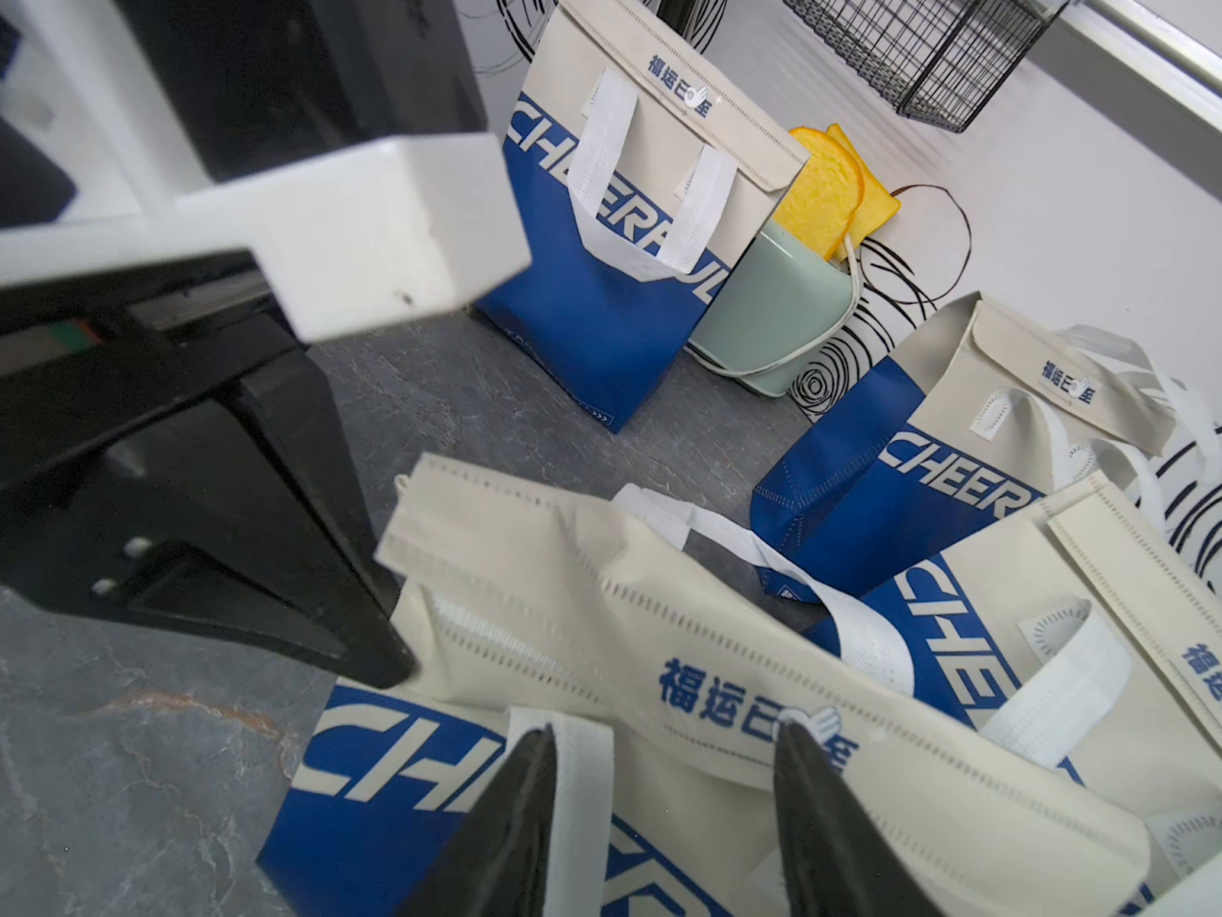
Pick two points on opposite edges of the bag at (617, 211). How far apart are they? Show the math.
Real size: about 19.0 cm
Edge pixels: (506, 137), (723, 281)
Size in pixels = sqrt((723 - 506)^2 + (281 - 137)^2) = 260 px
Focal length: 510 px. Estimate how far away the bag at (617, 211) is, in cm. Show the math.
Depth = focal length * real size / size in pixels = 510 * 19.0 / 260 = 37.3 cm
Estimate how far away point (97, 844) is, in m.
0.22
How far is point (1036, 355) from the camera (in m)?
0.33
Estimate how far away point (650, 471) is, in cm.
48.3
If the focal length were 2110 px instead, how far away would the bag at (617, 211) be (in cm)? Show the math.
Depth = focal length * real size / size in pixels = 2110 * 19.0 / 260 = 154.2 cm
